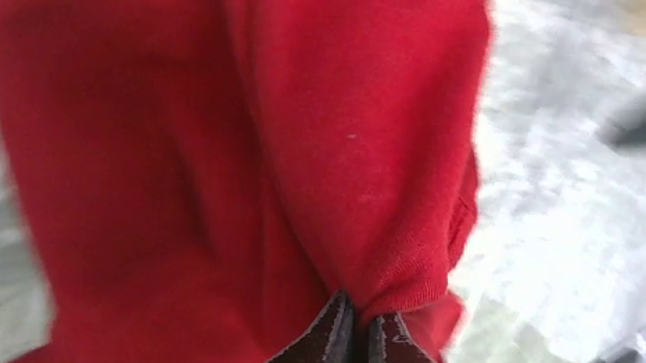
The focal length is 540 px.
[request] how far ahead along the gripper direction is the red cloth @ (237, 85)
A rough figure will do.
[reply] about 0.09 m
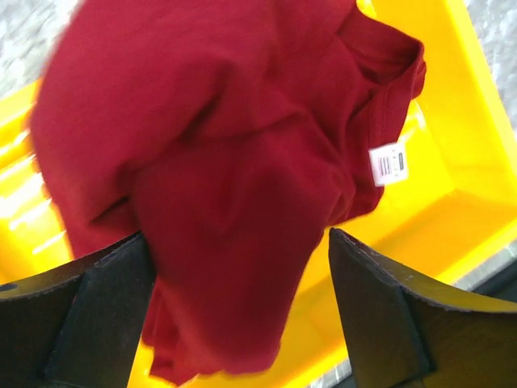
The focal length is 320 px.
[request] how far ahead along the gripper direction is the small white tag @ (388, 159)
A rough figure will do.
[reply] about 0.07 m
